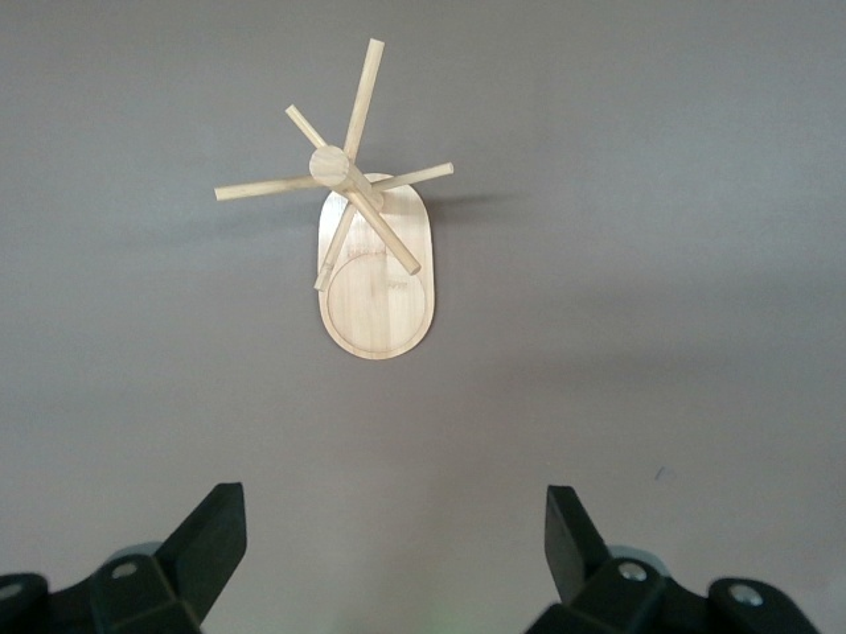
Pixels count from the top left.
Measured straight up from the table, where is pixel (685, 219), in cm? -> 0.0 cm.
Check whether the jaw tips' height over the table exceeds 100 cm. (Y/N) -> N.
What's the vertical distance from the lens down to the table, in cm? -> 62.0 cm.
